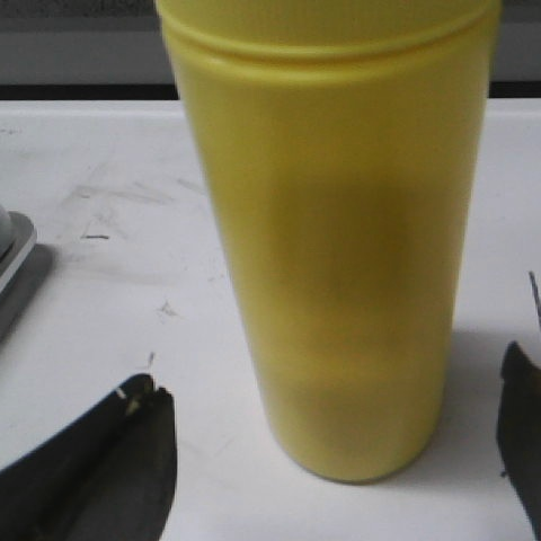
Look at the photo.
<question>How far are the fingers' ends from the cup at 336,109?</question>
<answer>About 0.062 metres.</answer>
